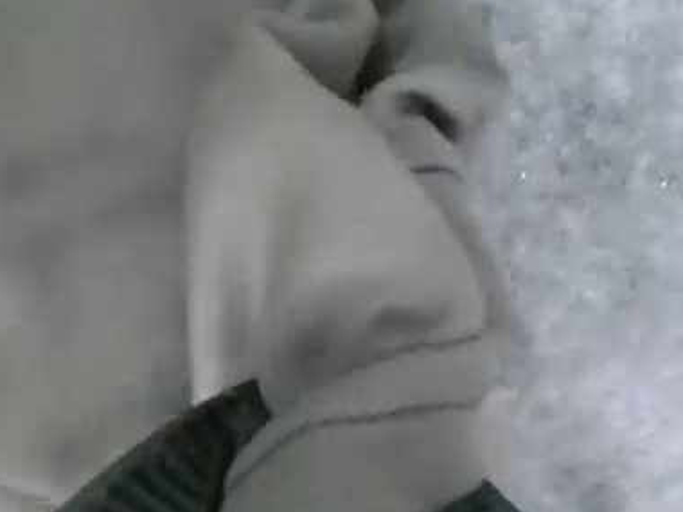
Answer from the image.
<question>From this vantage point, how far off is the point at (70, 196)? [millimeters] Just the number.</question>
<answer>142</answer>
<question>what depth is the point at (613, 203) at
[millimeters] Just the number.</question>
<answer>151</answer>
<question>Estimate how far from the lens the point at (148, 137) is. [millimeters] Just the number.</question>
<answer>139</answer>
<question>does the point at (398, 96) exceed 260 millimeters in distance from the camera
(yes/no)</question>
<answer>no</answer>
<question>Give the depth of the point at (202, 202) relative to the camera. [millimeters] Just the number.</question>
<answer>124</answer>
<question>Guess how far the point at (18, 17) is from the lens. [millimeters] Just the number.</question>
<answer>133</answer>
